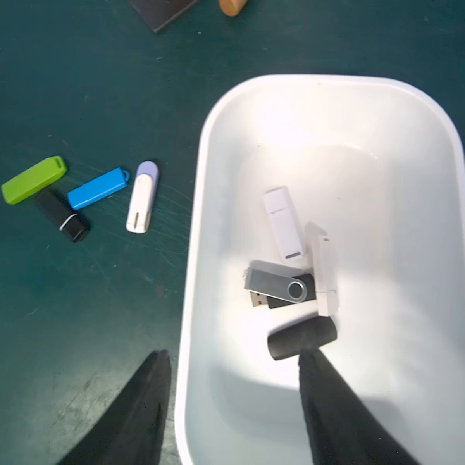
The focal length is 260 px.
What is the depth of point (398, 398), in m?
0.19
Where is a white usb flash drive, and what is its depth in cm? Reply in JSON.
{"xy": [147, 175], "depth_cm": 23.5}
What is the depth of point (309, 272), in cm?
21.8
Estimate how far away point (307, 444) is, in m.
0.19
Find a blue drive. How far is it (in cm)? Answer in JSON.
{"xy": [106, 185], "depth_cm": 23.7}
